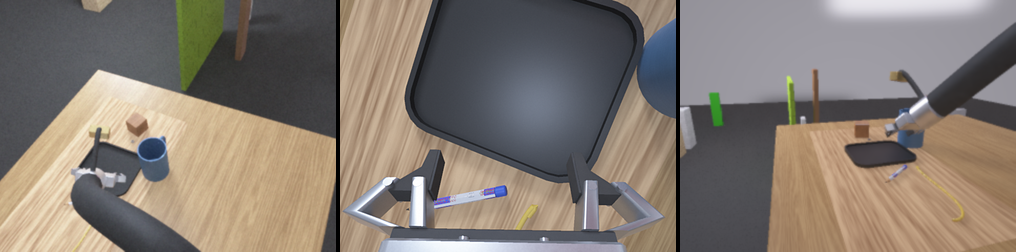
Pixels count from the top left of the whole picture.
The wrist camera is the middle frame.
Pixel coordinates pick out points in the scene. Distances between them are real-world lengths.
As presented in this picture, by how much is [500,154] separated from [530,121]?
4.0 centimetres

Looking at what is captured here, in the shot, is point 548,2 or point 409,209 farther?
point 409,209

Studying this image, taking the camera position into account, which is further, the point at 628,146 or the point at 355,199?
the point at 355,199

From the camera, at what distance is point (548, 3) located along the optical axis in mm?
198

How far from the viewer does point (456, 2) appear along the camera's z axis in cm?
21.0

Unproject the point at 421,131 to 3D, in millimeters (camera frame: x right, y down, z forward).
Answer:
(-85, 5, 227)

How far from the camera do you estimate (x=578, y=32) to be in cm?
19.6

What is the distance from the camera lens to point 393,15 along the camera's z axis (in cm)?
22.4

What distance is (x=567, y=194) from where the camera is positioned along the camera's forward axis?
0.686ft

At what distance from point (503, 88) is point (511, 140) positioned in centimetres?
4.8

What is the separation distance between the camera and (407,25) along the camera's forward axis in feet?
0.728

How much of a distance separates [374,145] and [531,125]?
0.536 ft

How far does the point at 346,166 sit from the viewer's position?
24.2 centimetres

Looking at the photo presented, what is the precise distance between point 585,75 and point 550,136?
6.1cm

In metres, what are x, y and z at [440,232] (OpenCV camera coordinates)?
(-0.030, 0.047, 0.102)

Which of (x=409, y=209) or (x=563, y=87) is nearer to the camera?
(x=563, y=87)

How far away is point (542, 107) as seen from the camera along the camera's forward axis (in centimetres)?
20.4
